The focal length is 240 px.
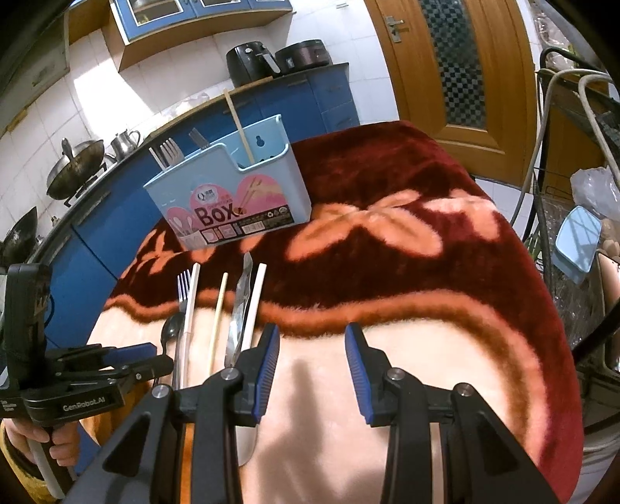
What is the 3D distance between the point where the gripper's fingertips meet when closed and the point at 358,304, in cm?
4.6

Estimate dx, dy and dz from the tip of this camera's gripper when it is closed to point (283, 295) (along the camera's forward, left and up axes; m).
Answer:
(0.059, 0.023, 0.015)

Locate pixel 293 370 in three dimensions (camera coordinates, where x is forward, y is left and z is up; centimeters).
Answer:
(14.2, 1.1, -6.5)

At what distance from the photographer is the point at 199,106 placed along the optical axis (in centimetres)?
63.4

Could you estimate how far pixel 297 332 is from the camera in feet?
0.528

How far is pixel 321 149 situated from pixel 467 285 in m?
0.356

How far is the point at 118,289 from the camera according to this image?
12.57 inches

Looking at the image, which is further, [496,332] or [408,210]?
[408,210]

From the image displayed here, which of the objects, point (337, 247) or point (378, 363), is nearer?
point (378, 363)

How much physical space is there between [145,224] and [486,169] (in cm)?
170.3

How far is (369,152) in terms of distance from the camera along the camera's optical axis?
0.325 m

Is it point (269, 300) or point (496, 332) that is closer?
point (496, 332)

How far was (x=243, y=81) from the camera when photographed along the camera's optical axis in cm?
94.3

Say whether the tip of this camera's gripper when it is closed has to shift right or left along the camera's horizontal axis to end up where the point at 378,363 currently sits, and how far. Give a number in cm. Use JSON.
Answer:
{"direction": "right", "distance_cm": 2.5}

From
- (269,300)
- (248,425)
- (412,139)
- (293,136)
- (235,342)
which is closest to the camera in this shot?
(248,425)

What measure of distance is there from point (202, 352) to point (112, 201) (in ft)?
2.321

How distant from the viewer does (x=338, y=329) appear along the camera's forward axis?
0.152m

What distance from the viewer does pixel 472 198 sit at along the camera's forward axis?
0.640 ft

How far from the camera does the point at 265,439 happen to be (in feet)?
0.377

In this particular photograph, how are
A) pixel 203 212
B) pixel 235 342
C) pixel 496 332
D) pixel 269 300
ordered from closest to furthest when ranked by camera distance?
1. pixel 496 332
2. pixel 235 342
3. pixel 269 300
4. pixel 203 212

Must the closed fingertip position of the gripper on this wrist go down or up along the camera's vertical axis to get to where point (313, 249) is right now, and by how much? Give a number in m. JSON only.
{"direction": "up", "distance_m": 0.054}

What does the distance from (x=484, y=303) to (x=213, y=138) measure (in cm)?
92.9

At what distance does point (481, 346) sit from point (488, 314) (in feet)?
0.076

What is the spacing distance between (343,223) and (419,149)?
18.3 centimetres

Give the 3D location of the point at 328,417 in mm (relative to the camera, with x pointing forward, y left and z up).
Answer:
(115, -10, -84)

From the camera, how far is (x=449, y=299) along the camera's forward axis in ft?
0.451

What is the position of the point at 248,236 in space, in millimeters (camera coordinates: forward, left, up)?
(269, 72, 37)
